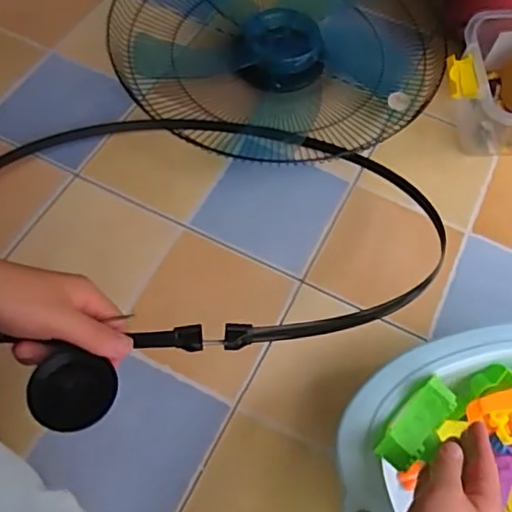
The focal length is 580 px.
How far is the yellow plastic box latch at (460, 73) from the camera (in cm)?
69.5
